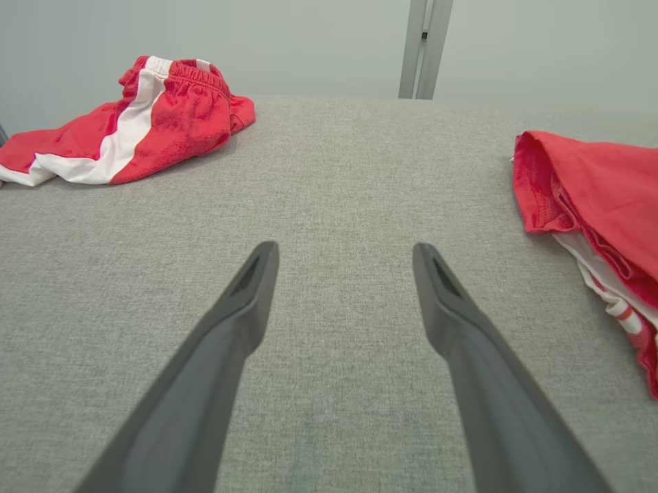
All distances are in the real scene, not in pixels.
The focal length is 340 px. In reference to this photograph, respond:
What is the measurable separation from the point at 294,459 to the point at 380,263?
117 millimetres

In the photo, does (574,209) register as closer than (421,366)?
No

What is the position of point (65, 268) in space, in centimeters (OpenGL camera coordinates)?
(-16.8, -1.4, -21.2)

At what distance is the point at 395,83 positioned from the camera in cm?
73.0

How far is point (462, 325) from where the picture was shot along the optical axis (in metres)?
0.08

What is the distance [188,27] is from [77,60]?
0.27 metres

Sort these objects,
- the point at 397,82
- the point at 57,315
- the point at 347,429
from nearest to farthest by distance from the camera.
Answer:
the point at 347,429, the point at 57,315, the point at 397,82

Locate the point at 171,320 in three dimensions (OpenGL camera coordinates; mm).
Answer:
(-88, -41, -189)

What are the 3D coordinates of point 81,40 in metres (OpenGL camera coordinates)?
(-0.526, 0.440, -0.679)

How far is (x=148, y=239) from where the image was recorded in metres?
0.23

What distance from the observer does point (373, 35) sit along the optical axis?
667 mm

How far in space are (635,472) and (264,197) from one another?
26.4 cm

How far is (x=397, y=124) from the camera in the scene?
36.0 cm

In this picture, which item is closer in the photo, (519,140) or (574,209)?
(574,209)

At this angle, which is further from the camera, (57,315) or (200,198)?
(200,198)

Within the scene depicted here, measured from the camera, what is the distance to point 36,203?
0.26 metres

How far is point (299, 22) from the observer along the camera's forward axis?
65.4 cm

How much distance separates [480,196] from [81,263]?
0.949 ft

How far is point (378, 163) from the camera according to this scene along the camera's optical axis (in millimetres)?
295

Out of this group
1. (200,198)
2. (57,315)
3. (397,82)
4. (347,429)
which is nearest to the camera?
(347,429)

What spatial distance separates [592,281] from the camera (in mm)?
204

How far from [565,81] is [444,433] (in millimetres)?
852

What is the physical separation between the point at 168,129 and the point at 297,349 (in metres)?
0.22
